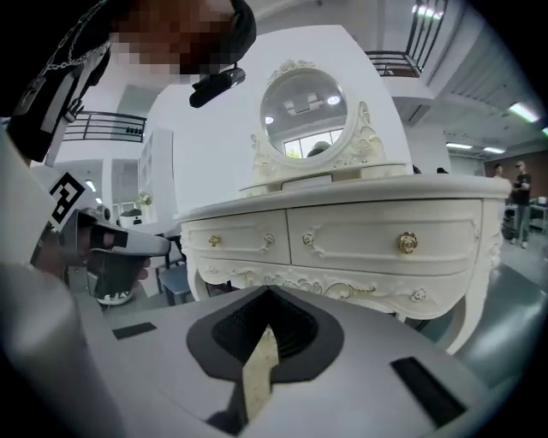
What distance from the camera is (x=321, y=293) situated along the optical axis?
22.3 centimetres

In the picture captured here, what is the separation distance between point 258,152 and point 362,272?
26.72 inches

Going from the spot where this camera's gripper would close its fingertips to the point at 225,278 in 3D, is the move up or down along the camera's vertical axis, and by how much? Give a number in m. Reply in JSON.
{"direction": "down", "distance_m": 0.116}

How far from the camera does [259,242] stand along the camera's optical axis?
281 millimetres

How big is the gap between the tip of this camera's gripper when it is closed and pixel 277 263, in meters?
0.169

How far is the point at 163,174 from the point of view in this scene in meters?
1.098

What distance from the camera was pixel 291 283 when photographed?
10.03 inches

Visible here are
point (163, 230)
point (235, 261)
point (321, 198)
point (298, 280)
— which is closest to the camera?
point (321, 198)

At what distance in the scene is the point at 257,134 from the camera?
615 mm

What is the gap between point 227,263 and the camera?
1.088 feet

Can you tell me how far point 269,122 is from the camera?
59.6 centimetres

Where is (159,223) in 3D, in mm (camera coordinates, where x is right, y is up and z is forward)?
(-1156, -29, 1079)

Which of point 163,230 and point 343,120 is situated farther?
point 163,230

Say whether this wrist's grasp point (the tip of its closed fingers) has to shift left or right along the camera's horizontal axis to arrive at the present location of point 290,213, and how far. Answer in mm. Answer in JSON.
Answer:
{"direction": "right", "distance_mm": 41}

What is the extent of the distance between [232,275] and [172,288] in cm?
46.2

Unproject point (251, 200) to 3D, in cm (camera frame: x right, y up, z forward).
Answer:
(-4.2, 4.0, 25.1)

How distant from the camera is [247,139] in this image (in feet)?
2.181

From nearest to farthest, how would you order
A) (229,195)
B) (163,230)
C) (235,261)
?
(235,261), (229,195), (163,230)

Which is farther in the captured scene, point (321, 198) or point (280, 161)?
point (280, 161)

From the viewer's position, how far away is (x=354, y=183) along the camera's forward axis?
0.157 m

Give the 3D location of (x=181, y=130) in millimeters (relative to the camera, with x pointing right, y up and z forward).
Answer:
(-944, 946, 1020)

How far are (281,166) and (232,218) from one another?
0.413 m

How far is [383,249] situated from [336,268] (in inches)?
3.24

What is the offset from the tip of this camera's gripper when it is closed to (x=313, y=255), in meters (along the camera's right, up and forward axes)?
(0.083, -0.010, 0.120)

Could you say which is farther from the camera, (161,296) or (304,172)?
(161,296)

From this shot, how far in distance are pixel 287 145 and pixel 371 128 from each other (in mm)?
383

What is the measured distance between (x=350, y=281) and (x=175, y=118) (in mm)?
2060
